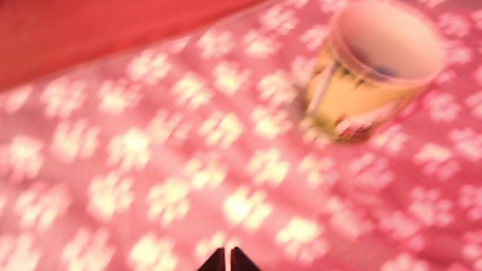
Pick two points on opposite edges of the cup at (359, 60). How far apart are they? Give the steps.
Physical size ≈ 7.6 cm
Edges: (330, 31), (405, 106)
Size in the image = √((405 - 330)² + (106 - 31)²) = 106 px
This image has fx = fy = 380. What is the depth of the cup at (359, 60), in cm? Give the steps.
Distance = focal length × physical size / size in the image = 380 × 7.6 / 106 = 27.2 cm
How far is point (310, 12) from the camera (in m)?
0.392
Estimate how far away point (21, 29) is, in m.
0.345
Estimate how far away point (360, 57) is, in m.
0.324
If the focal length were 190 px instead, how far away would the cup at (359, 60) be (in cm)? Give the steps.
Distance = focal length × physical size / size in the image = 190 × 7.6 / 106 = 13.6 cm
